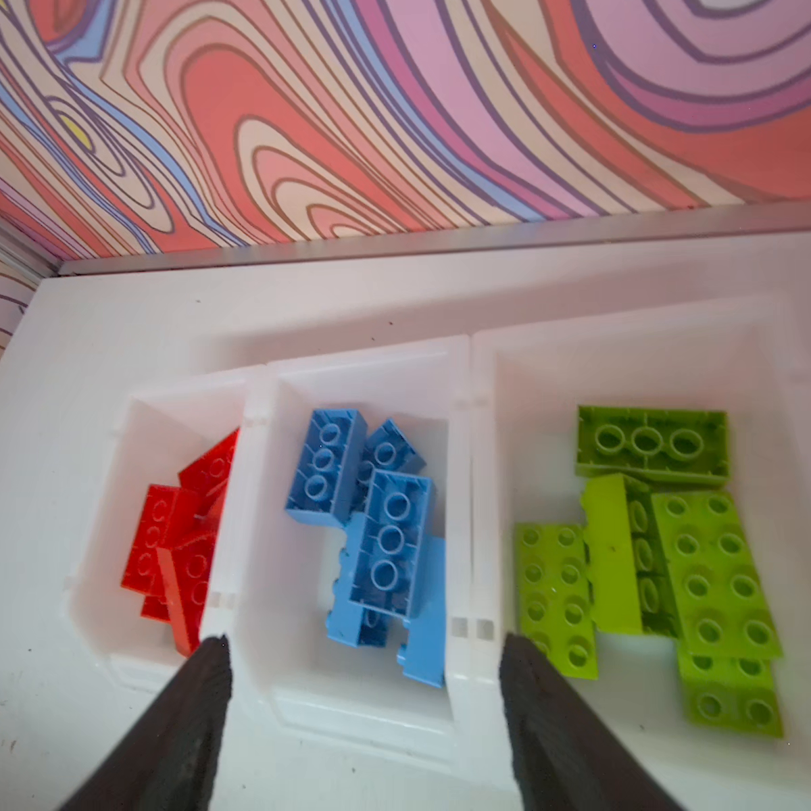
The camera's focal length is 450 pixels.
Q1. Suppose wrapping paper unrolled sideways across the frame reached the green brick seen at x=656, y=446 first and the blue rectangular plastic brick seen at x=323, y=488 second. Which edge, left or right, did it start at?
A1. right

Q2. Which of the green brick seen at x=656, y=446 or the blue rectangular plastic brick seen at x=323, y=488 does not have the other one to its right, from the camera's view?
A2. the green brick

